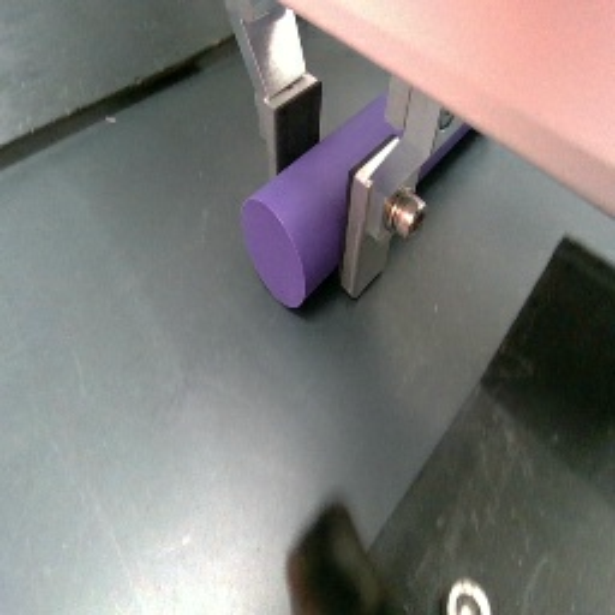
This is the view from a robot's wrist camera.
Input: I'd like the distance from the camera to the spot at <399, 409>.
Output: 12.0 centimeters.
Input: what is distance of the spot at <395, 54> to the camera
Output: 6.1 centimeters.
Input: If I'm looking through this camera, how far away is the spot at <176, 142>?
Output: 19.3 centimeters.
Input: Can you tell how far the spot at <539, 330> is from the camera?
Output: 10.7 centimeters.
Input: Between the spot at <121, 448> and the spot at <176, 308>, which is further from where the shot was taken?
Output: The spot at <176, 308>.
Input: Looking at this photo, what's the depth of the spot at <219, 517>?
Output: 10.4 centimeters.
